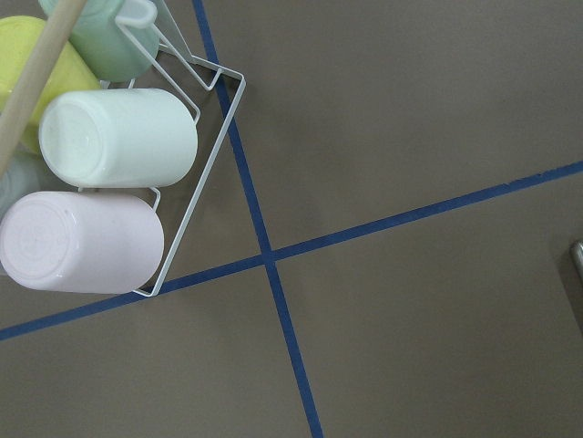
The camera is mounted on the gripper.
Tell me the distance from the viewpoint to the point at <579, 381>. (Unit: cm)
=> 37.5
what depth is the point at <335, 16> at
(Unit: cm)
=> 42.4
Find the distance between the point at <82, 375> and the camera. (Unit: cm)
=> 39.5
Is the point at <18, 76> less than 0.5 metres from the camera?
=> yes
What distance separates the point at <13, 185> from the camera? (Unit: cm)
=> 26.2
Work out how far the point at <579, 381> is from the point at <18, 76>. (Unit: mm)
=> 498
